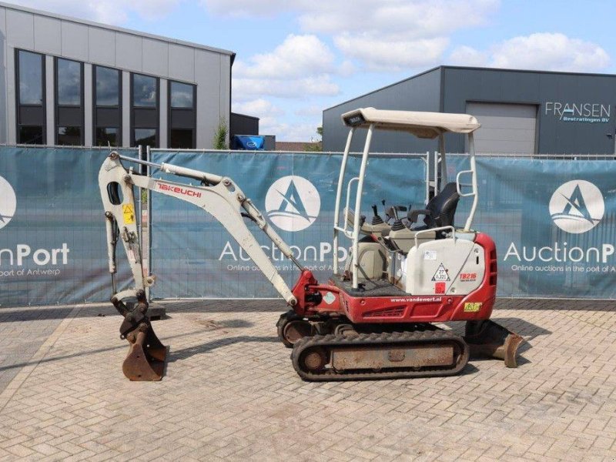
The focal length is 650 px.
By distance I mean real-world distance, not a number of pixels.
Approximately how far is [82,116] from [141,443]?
95.7 feet

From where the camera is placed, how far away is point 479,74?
29438mm

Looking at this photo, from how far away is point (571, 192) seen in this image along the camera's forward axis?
31.2 feet

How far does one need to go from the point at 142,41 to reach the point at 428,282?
93.1ft

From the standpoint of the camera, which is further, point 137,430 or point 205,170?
point 205,170

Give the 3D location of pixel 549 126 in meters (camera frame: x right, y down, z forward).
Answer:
(11.46, -4.95, 30.80)

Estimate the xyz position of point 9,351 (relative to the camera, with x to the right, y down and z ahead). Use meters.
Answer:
(-3.42, 1.38, 7.43)

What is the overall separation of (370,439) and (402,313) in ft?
5.94

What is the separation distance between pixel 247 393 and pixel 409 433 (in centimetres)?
166

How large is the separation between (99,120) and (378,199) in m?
25.6

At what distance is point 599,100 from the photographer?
102ft

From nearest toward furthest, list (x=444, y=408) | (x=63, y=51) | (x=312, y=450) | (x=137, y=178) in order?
(x=312, y=450) < (x=444, y=408) < (x=137, y=178) < (x=63, y=51)

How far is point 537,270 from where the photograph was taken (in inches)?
375

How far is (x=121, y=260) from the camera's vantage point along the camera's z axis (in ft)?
30.9

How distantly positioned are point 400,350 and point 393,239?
119 cm

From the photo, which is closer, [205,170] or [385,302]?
[385,302]

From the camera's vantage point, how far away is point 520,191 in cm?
954

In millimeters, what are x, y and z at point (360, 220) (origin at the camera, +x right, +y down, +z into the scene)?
(586, -116, 7215)

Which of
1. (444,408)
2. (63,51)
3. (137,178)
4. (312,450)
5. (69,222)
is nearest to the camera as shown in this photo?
(312,450)

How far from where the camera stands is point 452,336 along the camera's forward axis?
21.6 feet

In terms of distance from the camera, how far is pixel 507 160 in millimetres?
9555

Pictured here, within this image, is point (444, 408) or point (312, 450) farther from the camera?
point (444, 408)

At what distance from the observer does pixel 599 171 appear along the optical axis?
31.1 feet
